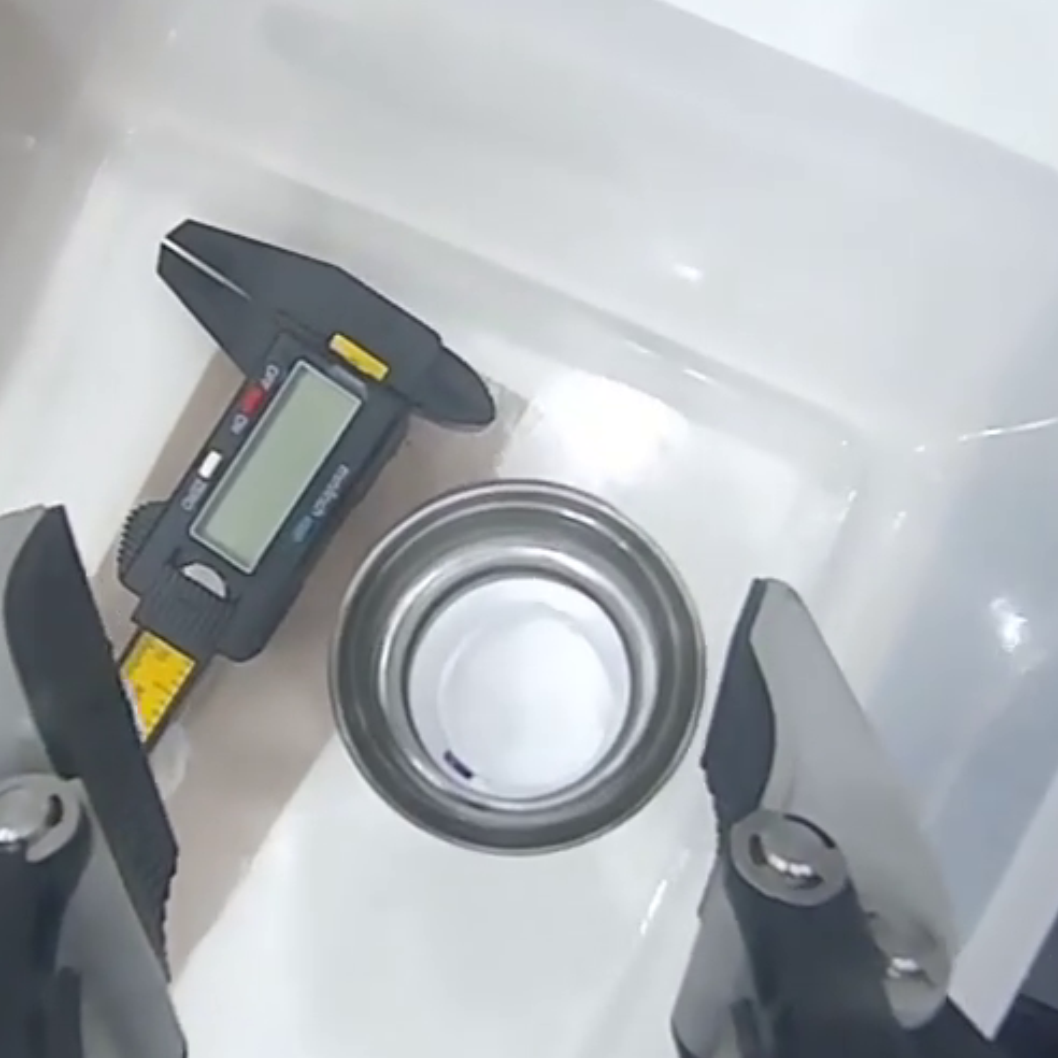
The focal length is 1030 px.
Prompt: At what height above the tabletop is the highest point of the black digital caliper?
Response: 0.018 m

